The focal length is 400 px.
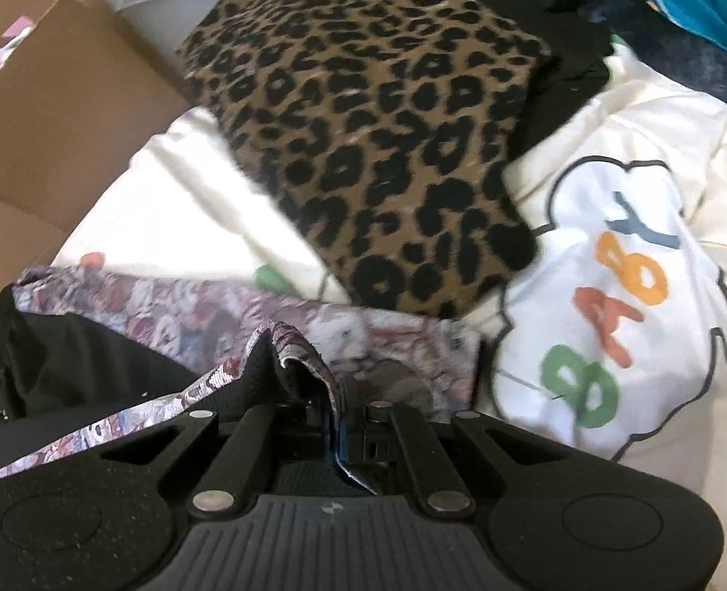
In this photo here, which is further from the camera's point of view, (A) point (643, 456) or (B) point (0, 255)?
(B) point (0, 255)

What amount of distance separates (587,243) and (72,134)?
46.3 centimetres

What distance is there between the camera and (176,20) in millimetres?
302

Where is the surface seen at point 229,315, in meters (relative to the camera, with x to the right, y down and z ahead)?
(-0.080, 0.012, 0.229)

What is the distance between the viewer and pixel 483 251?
185mm

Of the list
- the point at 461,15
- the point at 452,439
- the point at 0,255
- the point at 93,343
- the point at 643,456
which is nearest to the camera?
the point at 452,439

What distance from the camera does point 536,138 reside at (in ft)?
0.688

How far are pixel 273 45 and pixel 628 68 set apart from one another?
26.5cm

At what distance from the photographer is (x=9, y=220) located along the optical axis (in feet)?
1.091

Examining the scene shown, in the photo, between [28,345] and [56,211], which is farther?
[56,211]

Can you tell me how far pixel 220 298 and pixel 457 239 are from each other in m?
0.144

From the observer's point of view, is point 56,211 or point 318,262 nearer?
point 318,262

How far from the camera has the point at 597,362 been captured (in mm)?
166

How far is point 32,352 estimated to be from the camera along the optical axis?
302mm

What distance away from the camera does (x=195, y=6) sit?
0.991ft

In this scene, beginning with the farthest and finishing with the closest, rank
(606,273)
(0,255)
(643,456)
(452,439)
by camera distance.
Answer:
(0,255) → (606,273) → (643,456) → (452,439)

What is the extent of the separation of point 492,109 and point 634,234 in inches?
4.12

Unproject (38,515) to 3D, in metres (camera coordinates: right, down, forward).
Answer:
(-0.047, 0.033, 0.037)

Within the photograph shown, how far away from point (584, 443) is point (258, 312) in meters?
0.182

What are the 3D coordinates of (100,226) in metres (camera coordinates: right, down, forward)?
(-0.279, -0.074, 0.354)

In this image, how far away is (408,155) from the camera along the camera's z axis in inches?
7.92

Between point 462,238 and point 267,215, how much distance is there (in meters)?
0.140

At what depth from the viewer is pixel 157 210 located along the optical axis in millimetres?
312
